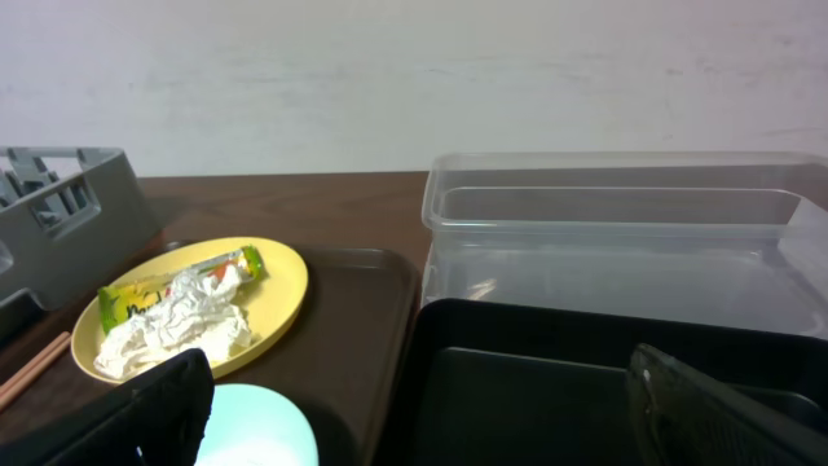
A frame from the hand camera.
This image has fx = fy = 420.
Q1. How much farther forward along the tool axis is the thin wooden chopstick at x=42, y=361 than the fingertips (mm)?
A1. The thin wooden chopstick at x=42, y=361 is 177 mm ahead.

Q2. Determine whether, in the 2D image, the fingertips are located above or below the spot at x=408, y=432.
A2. The fingertips appear above the spot at x=408, y=432 in the 2D image.

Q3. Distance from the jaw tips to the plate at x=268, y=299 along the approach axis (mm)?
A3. 243 mm forward.

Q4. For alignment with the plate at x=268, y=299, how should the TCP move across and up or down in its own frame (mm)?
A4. The alignment correction needed for the plate at x=268, y=299 in the gripper's own frame is 129 mm left and 141 mm down.

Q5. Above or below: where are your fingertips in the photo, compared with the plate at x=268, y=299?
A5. In the photo, the fingertips are below the plate at x=268, y=299.

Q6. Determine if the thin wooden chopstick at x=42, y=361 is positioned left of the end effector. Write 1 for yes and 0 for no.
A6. 1

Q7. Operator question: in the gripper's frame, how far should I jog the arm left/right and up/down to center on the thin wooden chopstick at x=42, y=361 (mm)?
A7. The gripper should go 286 mm left and 155 mm down.

